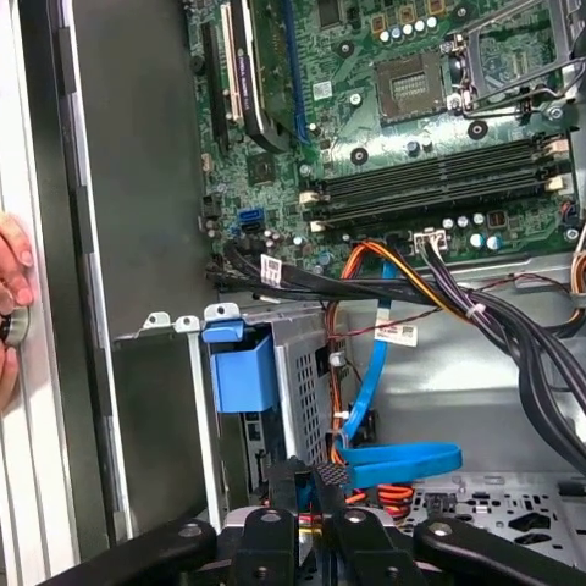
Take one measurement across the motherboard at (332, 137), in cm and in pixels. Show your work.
Physical size ≈ 24.7 cm
Opposite edges: (200, 137), (568, 137)
Size in pixels = 568 - 200 = 368 px
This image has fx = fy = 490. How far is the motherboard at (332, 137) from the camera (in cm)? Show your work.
Distance from the camera = focal length * physical size / size in pixels = 490 * 24.7 / 368 = 32.9 cm
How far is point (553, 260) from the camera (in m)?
0.294
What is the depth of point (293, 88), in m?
0.330
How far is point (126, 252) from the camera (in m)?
0.252
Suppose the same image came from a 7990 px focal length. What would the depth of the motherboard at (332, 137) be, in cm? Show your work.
Distance from the camera = focal length * physical size / size in pixels = 7990 * 24.7 / 368 = 536.3 cm
